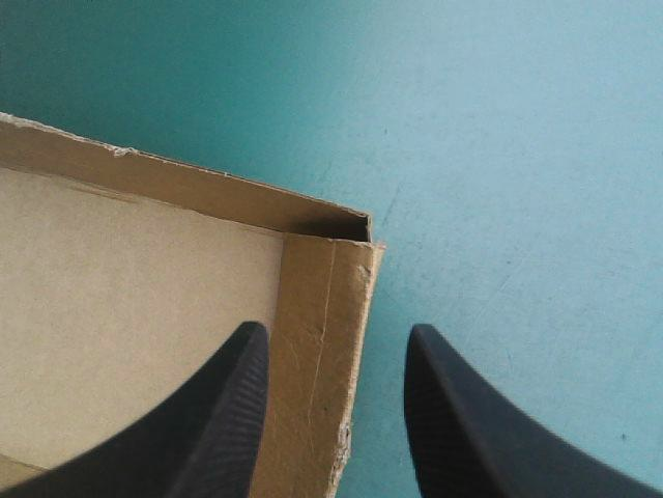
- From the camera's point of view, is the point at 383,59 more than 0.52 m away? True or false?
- false
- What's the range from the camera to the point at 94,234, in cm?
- Estimated at 29.3 cm.
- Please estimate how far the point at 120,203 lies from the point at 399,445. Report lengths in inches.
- Best guess: 8.4 in.
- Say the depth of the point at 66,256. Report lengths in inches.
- Maybe 11.5 in.
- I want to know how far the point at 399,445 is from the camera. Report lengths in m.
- Estimated at 0.302 m.
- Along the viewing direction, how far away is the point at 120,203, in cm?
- Roughly 29.4 cm.
